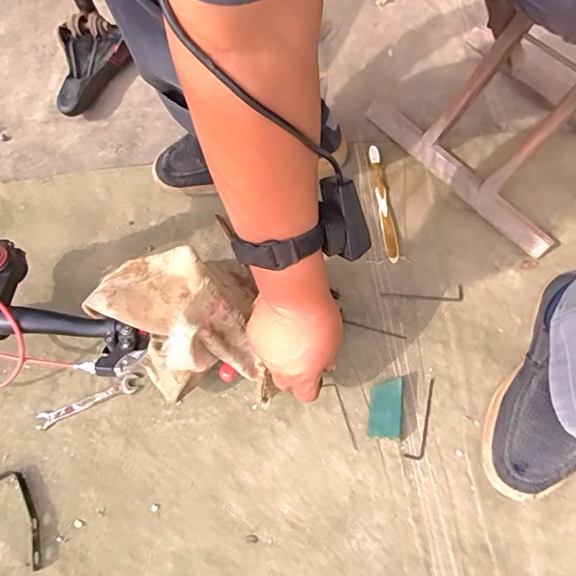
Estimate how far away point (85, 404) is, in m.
0.52
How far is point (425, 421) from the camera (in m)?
0.51
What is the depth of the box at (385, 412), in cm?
51.1
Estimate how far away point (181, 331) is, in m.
0.43
